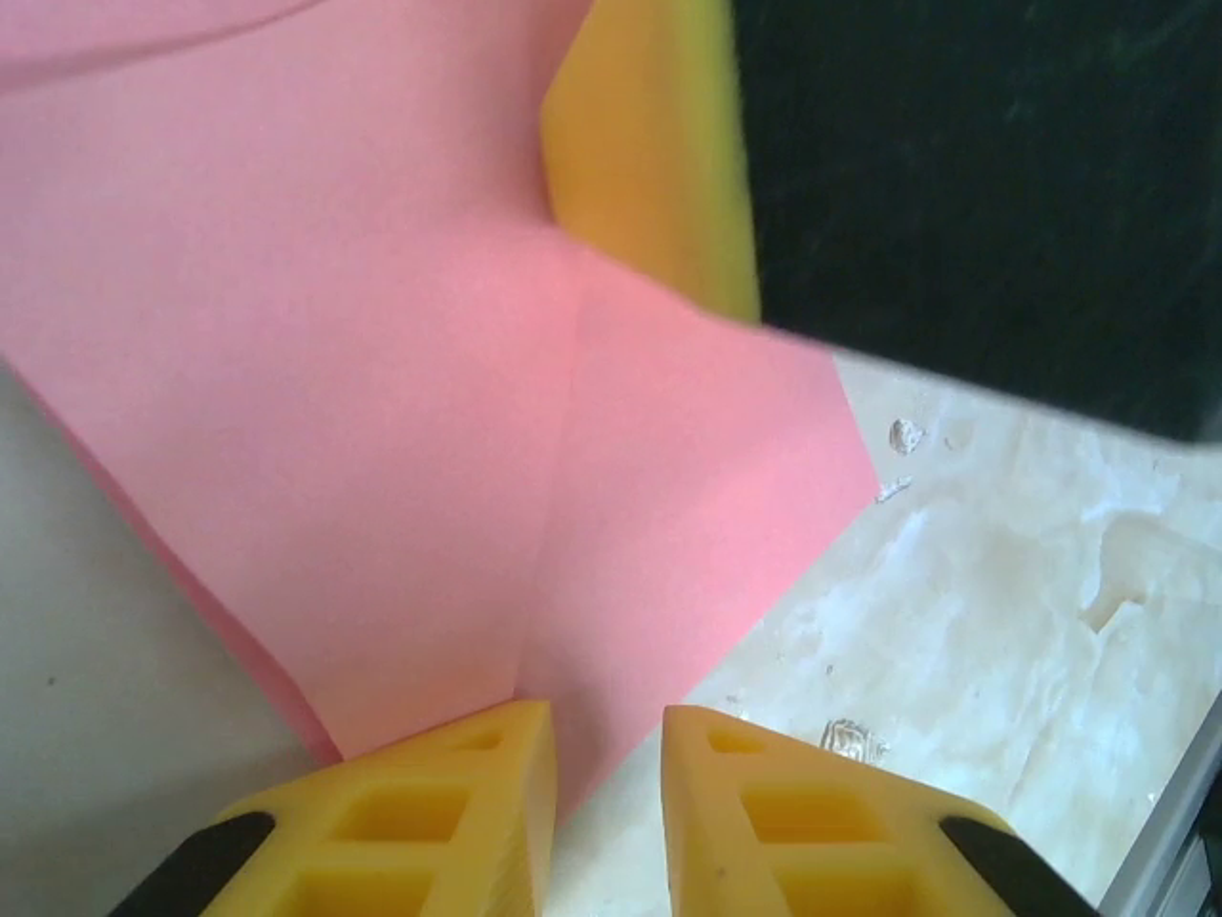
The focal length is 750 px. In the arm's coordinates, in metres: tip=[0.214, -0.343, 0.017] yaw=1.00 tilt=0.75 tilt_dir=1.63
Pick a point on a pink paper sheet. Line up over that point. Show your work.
Pink paper sheet: at (451, 469)
Where the gripper would land: (577, 724)
Offset right in the image ~ -0.018 m
Offset up in the image ~ 0.034 m
Image right, in the arm's axes = (cos(yaw), sin(yaw)) = (cos(1.00), sin(1.00)) = (0.540, 0.841)
Image up, in the arm's axes = (-sin(yaw), cos(yaw)) = (-0.841, 0.540)
Move = offset right * image right + offset up * image up = -0.018 * (0.540, 0.841) + 0.034 * (-0.841, 0.540) = (-0.038, 0.003) m
Target = tip + move = (0.214, -0.343) + (-0.038, 0.003) = (0.176, -0.340) m
Distance to move = sqrt((-0.038)**2 + 0.003**2) = 0.038 m
Lined up already (within 0.02 m)? 0.038 >= 0.02, so no
